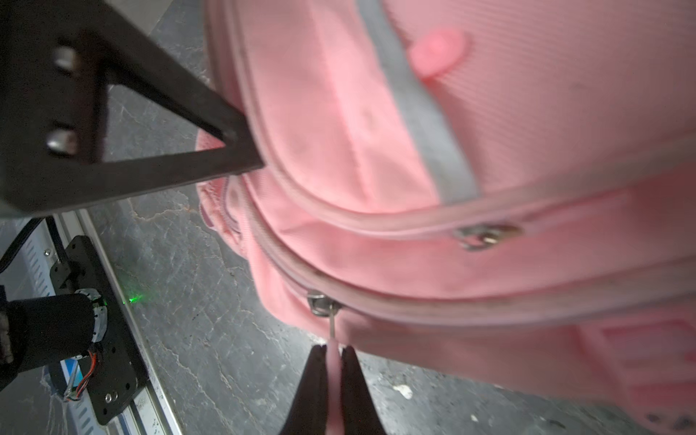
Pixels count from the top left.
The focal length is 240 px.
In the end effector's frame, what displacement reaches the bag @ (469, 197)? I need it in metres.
It needs 0.04m to the right, 0.06m up and 0.00m forward.

